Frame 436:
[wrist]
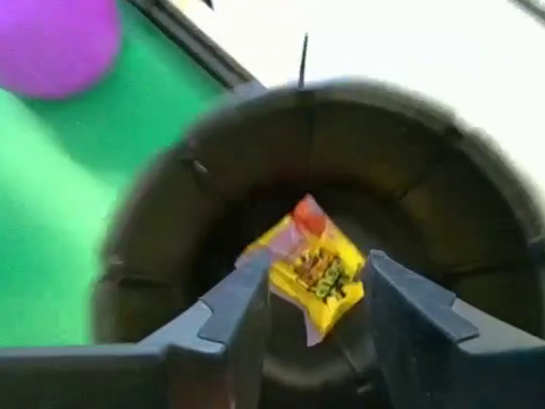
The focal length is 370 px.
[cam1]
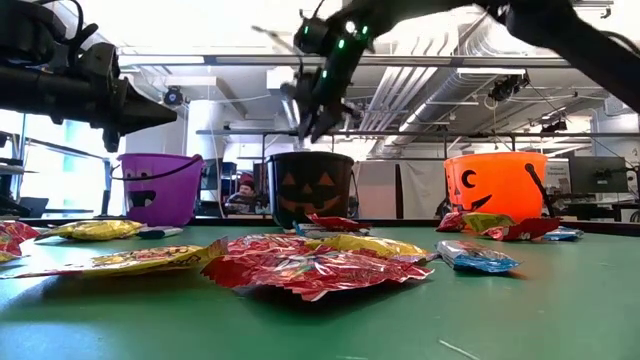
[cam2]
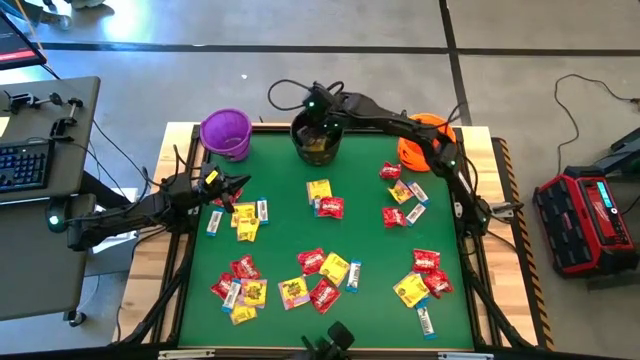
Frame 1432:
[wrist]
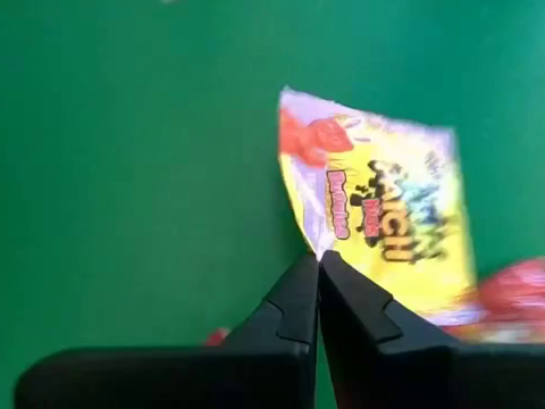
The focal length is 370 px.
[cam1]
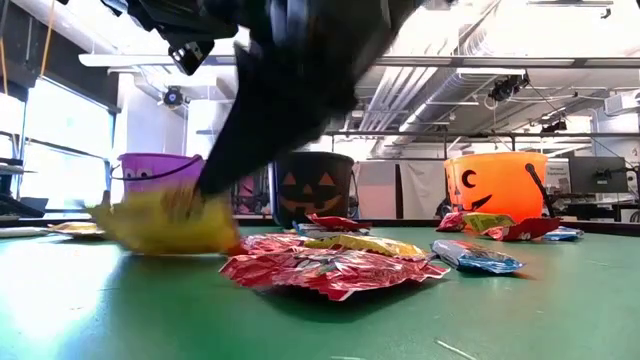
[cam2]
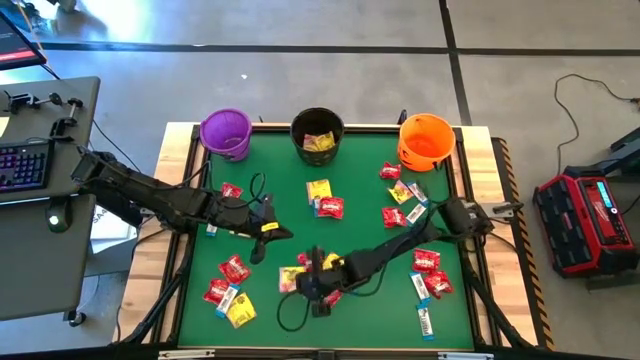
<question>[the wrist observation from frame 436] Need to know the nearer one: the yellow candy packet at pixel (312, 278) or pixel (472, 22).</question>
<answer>the yellow candy packet at pixel (312, 278)</answer>
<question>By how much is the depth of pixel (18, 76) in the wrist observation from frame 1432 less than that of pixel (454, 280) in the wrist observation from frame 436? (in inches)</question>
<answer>1.2 in</answer>
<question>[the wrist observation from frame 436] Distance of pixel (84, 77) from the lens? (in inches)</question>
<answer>11.8 in</answer>
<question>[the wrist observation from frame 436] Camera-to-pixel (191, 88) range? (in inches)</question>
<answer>12.4 in</answer>
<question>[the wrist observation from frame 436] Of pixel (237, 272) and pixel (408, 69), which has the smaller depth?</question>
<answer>pixel (237, 272)</answer>
